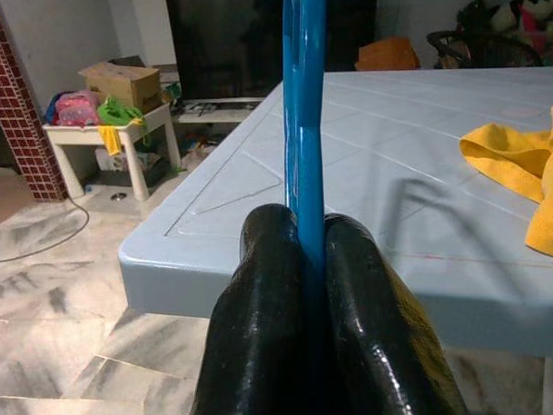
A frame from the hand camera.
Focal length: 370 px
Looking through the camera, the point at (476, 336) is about 20cm away.
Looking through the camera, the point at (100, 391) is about 99cm away.
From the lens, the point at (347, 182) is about 33cm away.
